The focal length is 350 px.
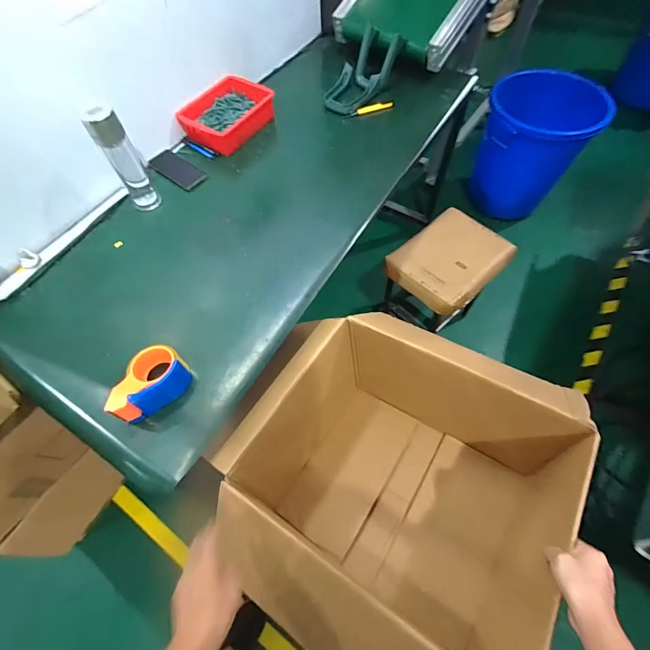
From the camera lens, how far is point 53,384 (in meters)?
0.70

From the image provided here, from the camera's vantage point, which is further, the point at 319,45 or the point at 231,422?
the point at 319,45

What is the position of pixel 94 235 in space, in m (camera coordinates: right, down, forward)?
(-0.570, -0.220, 0.861)

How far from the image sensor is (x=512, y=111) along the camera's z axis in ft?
4.49

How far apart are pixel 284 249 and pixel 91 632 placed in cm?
143.7

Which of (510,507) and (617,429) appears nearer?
(510,507)

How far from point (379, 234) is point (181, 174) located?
0.98 m

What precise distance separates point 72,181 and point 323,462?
3.059 feet

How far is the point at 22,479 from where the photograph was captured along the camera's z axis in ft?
2.76

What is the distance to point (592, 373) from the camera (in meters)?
1.38

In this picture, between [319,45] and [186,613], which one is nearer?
[186,613]

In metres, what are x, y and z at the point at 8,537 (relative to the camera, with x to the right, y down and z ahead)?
(-0.812, 0.545, 0.892)

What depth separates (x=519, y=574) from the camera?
0.77 meters

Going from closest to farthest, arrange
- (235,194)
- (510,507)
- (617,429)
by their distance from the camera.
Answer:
(510,507)
(235,194)
(617,429)

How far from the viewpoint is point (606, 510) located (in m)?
1.16

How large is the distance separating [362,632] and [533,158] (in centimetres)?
164.9

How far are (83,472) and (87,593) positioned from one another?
53.0cm

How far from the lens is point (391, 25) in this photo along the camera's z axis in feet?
6.57

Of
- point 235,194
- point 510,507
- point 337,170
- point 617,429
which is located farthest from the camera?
point 617,429

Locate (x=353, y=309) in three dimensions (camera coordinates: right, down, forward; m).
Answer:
(0.142, -0.077, 1.713)

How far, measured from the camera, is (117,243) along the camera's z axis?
854mm

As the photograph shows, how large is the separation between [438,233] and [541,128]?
0.68 meters

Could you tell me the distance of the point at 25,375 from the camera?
2.344 feet
